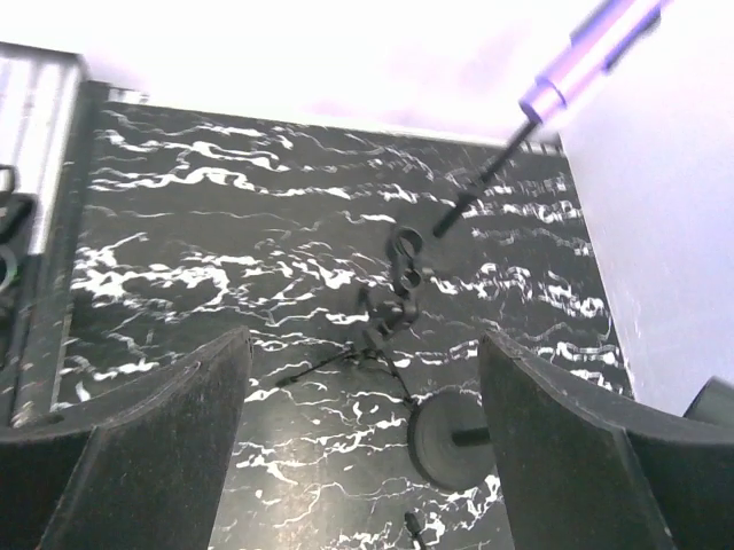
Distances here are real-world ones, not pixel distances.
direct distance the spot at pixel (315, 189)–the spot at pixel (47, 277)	32.5 centimeters
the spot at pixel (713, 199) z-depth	53.2 centimeters
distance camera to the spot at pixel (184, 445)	9.6 centimeters
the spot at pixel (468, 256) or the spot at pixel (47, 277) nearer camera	the spot at pixel (47, 277)
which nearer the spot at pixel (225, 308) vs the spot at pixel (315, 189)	the spot at pixel (225, 308)
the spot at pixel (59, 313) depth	46.8 centimeters
